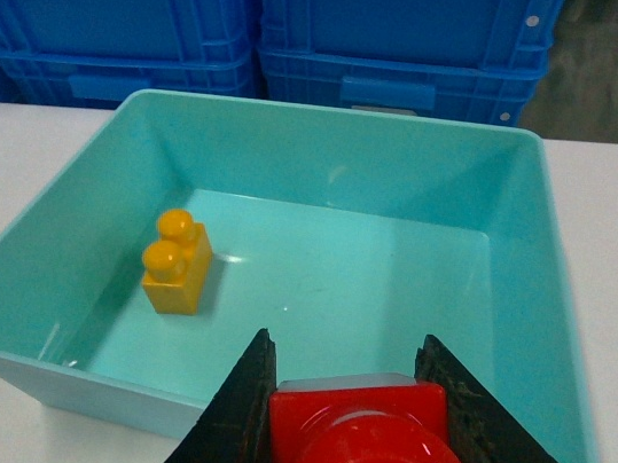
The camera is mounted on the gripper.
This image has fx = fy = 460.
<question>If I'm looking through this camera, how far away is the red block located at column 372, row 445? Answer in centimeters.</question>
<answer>The estimated depth of the red block located at column 372, row 445 from the camera is 6.2 cm.</answer>
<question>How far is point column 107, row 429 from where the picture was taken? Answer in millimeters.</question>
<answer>Point column 107, row 429 is at a depth of 285 mm.</answer>
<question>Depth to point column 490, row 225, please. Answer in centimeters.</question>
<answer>Measured from the camera, point column 490, row 225 is 37.1 cm away.</answer>
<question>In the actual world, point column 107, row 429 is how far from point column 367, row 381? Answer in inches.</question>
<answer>Point column 107, row 429 and point column 367, row 381 sit about 10.2 in from each other.</answer>
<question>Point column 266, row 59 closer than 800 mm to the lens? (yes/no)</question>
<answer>yes</answer>
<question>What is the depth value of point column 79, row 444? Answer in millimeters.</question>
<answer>The depth of point column 79, row 444 is 279 mm.</answer>
